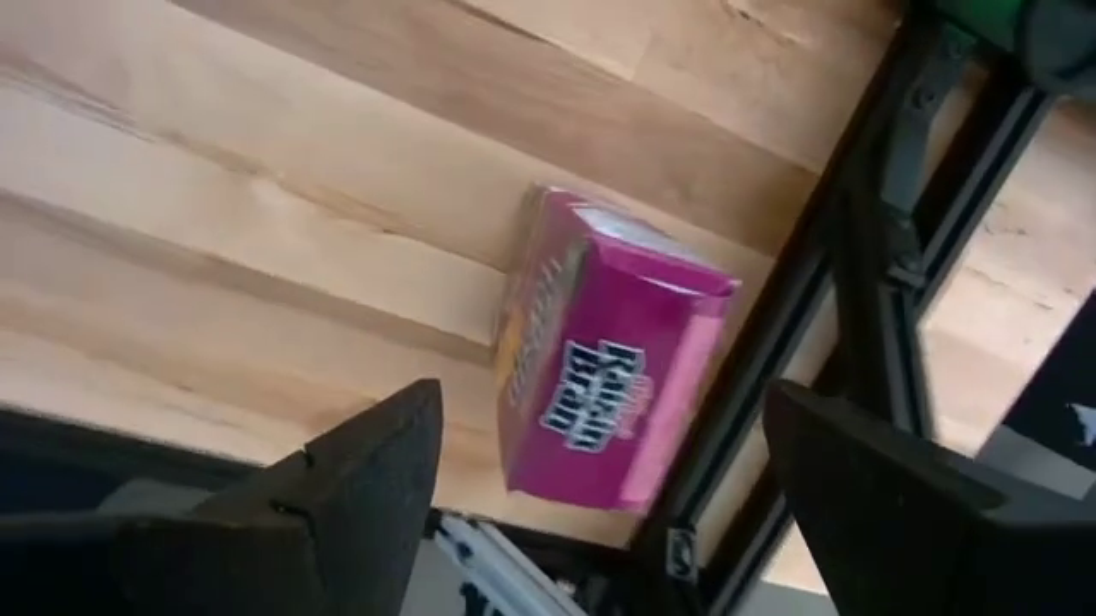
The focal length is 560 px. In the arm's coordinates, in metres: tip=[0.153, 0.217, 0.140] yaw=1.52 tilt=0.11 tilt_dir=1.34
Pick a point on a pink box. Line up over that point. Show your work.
Pink box: pixel (608, 368)
Going straight down, the gripper lands at: (591, 339)
Error right in the image ≈ 0.004 m
Error up in the image ≈ -0.008 m
Image right, in the arm's axes = (cos(yaw), sin(yaw)) = (cos(1.52), sin(1.52)) = (0.051, 0.999)
Image up, in the arm's axes = (-sin(yaw), cos(yaw)) = (-0.999, 0.051)
Move = error right * image right + error up * image up = 0.004 * (0.051, 0.999) + (-0.008) * (-0.999, 0.051) = (0.008, 0.004) m
Goal = tip + move = (0.153, 0.217) + (0.008, 0.004) = (0.161, 0.221) m
Distance to move = sqrt(0.008^2 + 0.004^2) = 0.009 m
Lined up before the move (within 0.02 m)? 0.009 < 0.02, so yes
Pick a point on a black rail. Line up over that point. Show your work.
Black rail: pixel (857, 291)
Going straight down, the gripper lands at: (591, 339)
Error right in the image ≈ 0.116 m
Error up in the image ≈ -0.017 m (measured in the arm's xy plane; from this camera angle, the point appears above the landing spot)
Image right, in the arm's axes = (cos(yaw), sin(yaw)) = (cos(1.52), sin(1.52)) = (0.051, 0.999)
Image up, in the arm's axes = (-sin(yaw), cos(yaw)) = (-0.999, 0.051)
Move = error right * image right + error up * image up = 0.116 * (0.051, 0.999) + (-0.017) * (-0.999, 0.051) = (0.023, 0.115) m
Goal = tip + move = (0.153, 0.217) + (0.023, 0.115) = (0.176, 0.332) m
Distance to move = sqrt(0.023^2 + 0.115^2) = 0.117 m
Lined up before the move (within 0.02 m)? 0.117 >= 0.02, so no
